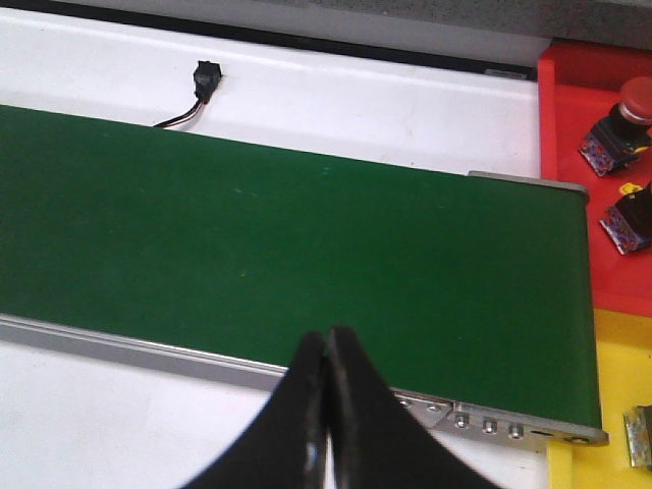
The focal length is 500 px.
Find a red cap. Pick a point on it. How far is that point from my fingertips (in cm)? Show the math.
Where the fingertips would meet: at (335, 370), depth ≈ 11.7 cm
Red cap: at (637, 91), depth ≈ 36.0 cm
Ahead = object depth - fingertip depth = 36.0 - 11.7 = 24.3 cm
Right of the fingertips ≈ 22.1 cm
Down from the fingertips ≈ -13.3 cm
Straight-line distance = √(ahead² + right² + down²) = √(24.3² + 22.1² + (-13.3)²) = 35.4 cm
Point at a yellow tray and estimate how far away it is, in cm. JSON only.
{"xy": [623, 335], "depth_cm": 34.1}
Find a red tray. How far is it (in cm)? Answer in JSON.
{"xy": [583, 75], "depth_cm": 45.2}
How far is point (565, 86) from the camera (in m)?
0.464
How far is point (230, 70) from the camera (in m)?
0.483
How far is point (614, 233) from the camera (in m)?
0.379
